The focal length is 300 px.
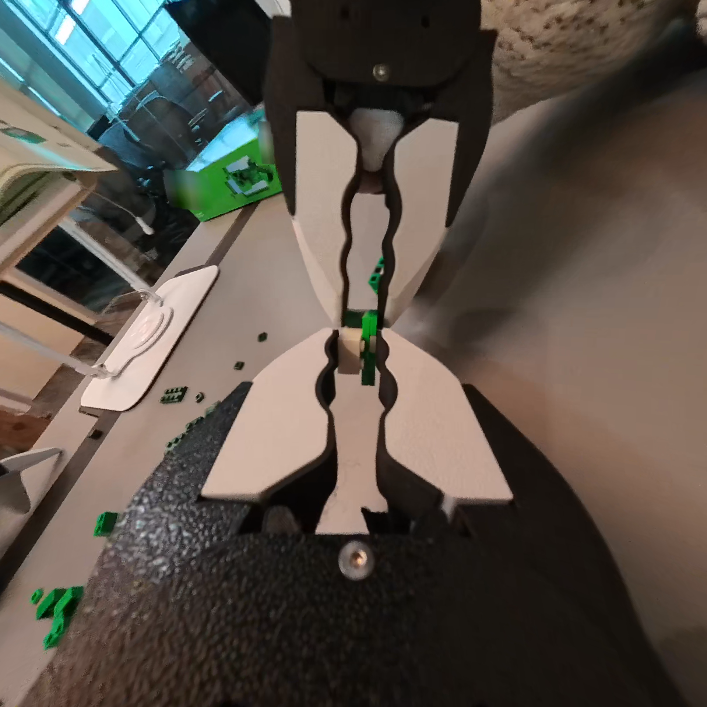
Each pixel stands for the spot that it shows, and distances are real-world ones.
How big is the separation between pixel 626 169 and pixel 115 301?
4.054 meters

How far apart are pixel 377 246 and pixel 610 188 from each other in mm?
164

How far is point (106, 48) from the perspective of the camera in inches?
157.33

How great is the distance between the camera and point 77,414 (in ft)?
1.296

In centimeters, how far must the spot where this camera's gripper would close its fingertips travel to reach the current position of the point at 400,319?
7.8

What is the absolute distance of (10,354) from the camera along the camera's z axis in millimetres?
2619

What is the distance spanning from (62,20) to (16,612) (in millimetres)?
6788

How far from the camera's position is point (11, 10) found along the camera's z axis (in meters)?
3.854

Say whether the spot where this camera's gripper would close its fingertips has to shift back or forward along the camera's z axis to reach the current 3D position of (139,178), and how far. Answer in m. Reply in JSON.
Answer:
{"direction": "forward", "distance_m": 2.682}

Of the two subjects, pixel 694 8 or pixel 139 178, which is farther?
pixel 139 178

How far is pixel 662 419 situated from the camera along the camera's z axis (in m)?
0.118

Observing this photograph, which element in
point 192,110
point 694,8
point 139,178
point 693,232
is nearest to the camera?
point 693,232

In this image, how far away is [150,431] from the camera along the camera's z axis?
29.0cm

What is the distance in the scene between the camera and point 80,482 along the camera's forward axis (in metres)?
0.301

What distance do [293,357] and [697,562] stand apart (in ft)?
0.488

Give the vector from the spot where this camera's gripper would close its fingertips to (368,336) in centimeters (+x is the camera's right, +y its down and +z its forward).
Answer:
(0.6, 0.2, -1.3)

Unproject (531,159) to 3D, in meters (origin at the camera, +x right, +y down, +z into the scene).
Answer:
(0.141, -0.153, 0.235)

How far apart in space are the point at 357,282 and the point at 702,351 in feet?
0.674

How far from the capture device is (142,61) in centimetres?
399.9

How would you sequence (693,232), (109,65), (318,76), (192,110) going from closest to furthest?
1. (318,76)
2. (693,232)
3. (192,110)
4. (109,65)

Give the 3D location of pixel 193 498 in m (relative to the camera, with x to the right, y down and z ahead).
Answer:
(-0.034, 0.030, 0.062)

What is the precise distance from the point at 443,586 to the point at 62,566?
351mm

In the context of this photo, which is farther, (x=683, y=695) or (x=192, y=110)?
(x=192, y=110)

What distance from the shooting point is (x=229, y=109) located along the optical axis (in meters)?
3.260

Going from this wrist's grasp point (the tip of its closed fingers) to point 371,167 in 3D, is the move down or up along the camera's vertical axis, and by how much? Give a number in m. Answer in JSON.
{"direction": "up", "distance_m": 0.089}

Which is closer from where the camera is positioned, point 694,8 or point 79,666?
point 79,666

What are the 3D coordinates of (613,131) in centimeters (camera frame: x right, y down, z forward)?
(18.3, -15.6, 20.9)
